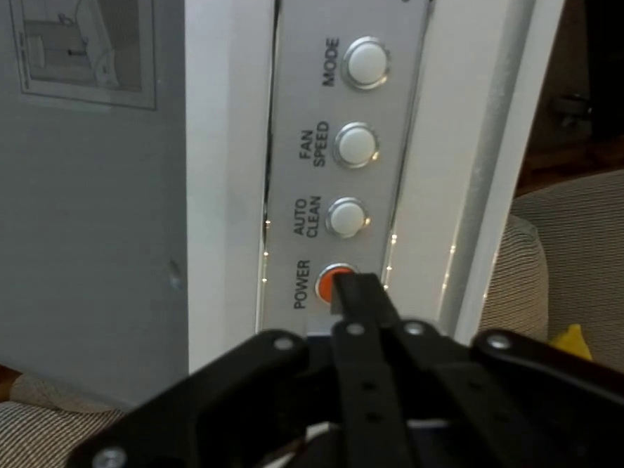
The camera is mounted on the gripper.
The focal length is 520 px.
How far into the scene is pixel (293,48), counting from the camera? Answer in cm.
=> 15.5 cm
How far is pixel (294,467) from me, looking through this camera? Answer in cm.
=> 8.6 cm
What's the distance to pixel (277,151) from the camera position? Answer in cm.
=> 16.6 cm
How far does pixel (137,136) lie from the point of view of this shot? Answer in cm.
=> 17.9 cm
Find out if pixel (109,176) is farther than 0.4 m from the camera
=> no
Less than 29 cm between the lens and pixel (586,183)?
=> no
